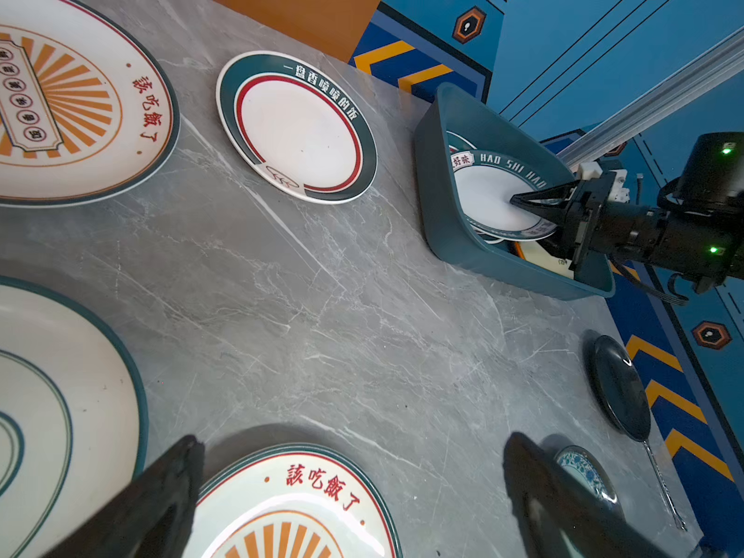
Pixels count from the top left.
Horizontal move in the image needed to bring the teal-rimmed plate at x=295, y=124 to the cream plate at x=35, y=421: left.
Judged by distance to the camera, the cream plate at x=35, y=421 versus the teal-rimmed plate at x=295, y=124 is closer.
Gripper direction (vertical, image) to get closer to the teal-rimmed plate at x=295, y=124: up.
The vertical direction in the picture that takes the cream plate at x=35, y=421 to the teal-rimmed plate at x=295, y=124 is up.
